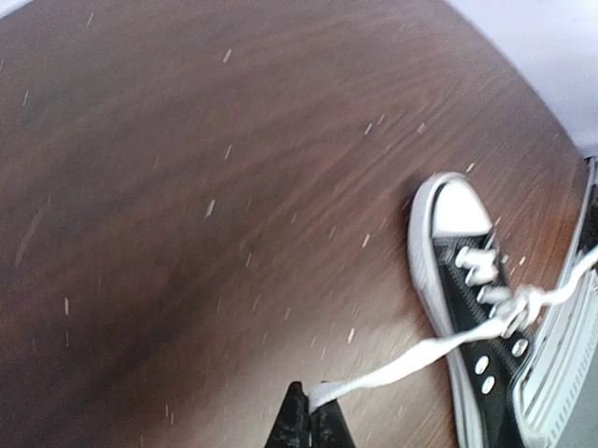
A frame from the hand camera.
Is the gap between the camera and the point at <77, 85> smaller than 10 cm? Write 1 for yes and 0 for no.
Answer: 0
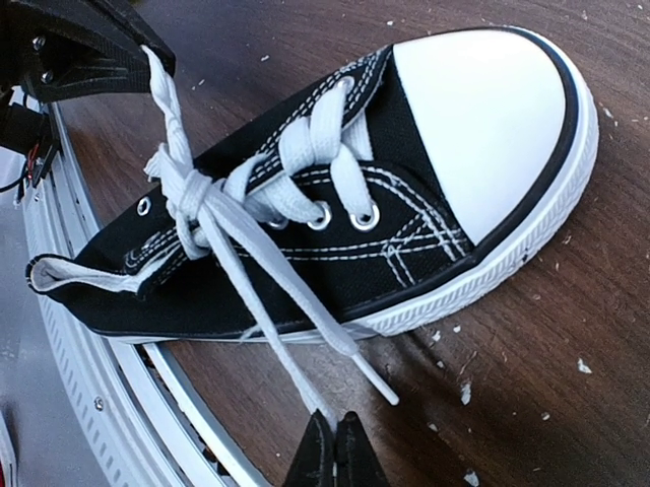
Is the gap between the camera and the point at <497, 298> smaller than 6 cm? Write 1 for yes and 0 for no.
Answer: 0
